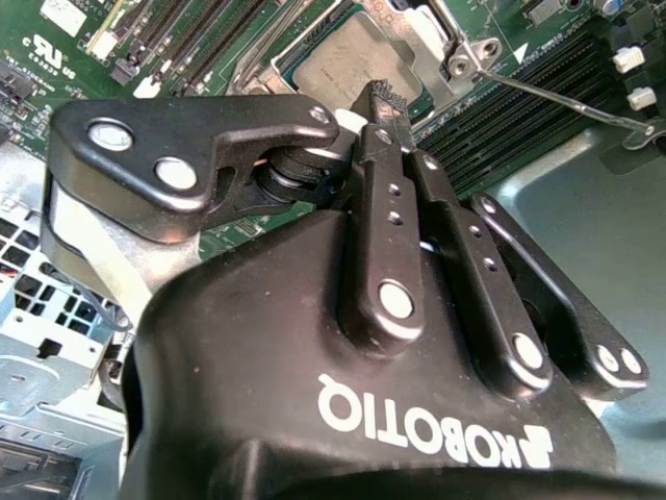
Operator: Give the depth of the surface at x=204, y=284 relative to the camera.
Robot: From where the picture was taken, the surface at x=204, y=284 is about 6.9 cm away.
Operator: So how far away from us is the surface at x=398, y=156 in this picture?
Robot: From where the picture was taken, the surface at x=398, y=156 is about 12.5 cm away.
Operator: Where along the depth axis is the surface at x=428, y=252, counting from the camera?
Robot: The surface at x=428, y=252 sits 10.6 cm from the camera.
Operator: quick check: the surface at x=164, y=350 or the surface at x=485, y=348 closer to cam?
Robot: Of the surface at x=164, y=350 and the surface at x=485, y=348, the camera is closer to the surface at x=164, y=350.
